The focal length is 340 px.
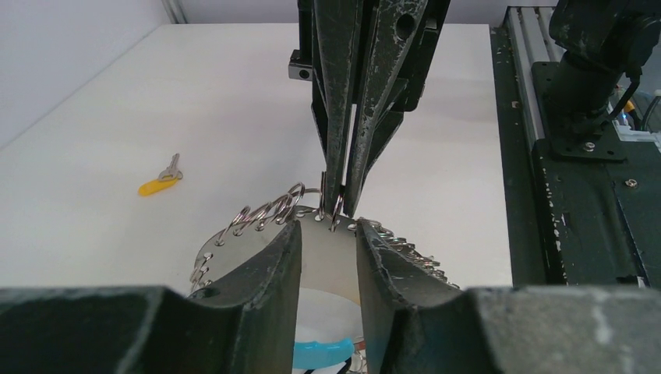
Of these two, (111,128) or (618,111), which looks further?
(111,128)

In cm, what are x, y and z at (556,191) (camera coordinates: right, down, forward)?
(22.9, 0.1, 34.2)

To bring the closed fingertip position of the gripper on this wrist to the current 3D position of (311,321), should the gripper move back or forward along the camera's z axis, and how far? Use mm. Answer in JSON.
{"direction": "forward", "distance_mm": 132}

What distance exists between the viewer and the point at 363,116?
0.138 meters

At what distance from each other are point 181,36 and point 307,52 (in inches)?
25.73

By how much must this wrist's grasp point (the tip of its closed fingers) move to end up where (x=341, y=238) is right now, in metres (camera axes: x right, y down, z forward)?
(0.006, 0.006, 0.015)

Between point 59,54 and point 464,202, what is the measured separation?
67.8 cm

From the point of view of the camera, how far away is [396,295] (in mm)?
70

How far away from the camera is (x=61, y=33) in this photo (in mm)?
557

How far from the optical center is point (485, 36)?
1.897 ft

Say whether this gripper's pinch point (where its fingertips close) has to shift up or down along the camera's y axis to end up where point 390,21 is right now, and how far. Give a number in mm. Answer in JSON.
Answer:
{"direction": "up", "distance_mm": 83}

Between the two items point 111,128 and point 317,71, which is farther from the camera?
point 111,128

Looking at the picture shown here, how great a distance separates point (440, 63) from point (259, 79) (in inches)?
11.47

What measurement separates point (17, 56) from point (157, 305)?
0.690 meters

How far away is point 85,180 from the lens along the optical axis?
43.2 cm

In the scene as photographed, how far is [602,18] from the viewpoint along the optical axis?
0.311 metres

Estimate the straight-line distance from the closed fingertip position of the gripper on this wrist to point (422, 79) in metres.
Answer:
0.096

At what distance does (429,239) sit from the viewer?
12.72 inches

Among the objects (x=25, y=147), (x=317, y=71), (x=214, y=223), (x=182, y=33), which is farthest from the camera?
(x=182, y=33)

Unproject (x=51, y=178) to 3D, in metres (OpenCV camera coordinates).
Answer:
(-0.373, -0.015, 0.441)

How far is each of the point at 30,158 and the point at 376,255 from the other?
1.917ft

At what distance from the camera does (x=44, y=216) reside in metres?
0.396

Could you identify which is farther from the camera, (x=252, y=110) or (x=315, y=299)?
(x=252, y=110)

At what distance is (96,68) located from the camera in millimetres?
625

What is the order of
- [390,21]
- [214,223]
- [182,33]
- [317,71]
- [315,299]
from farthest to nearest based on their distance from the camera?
[182,33], [214,223], [315,299], [317,71], [390,21]

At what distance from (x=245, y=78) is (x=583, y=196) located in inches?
19.56

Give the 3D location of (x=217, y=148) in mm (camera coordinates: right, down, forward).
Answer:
(-153, -55, 446)
